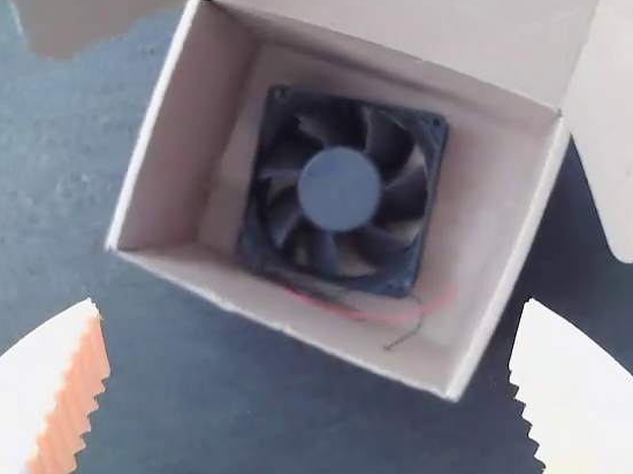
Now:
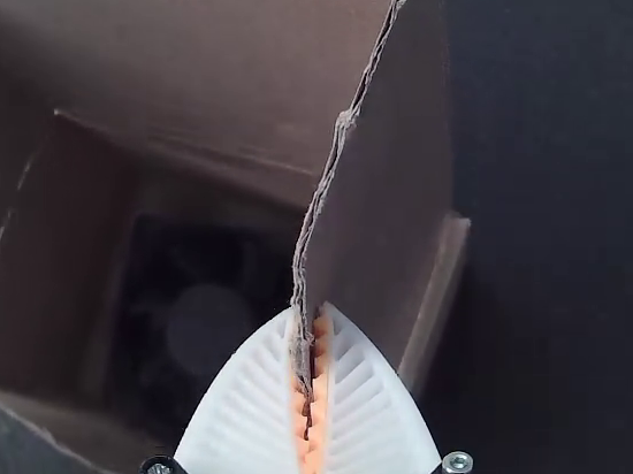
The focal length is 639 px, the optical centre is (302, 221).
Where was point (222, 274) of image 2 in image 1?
[352, 139]
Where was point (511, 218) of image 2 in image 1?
hidden
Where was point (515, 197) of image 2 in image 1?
hidden
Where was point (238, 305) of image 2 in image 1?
[368, 166]
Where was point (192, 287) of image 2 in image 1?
[324, 150]
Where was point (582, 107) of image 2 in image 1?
out of view
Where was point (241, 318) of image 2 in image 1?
[370, 177]
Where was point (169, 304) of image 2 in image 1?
[301, 165]
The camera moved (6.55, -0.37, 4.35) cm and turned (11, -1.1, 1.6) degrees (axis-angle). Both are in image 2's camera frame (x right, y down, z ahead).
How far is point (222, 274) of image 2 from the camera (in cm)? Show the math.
Match in image 1: (352, 139)
Lens distortion: small
Corrected for the turn = (352, 139) rotated by (-11, 1.1, -1.6) degrees = (363, 261)
Shift in x = 363 - 222 = 141 px
Pixels from centre = 363 - 302 = 61 px
Depth = (focal length * move right - pixels from centre * move ahead) / shift = (639 * 6.55 - 61 * 4.35) / 141 = (4185.45 - 265.35) / 141 = 3920.1 / 141 = 27.8 cm
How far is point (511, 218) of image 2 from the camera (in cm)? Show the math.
Match in image 1: hidden, so can't triangulate
Depth by eye ~ 27.0 cm
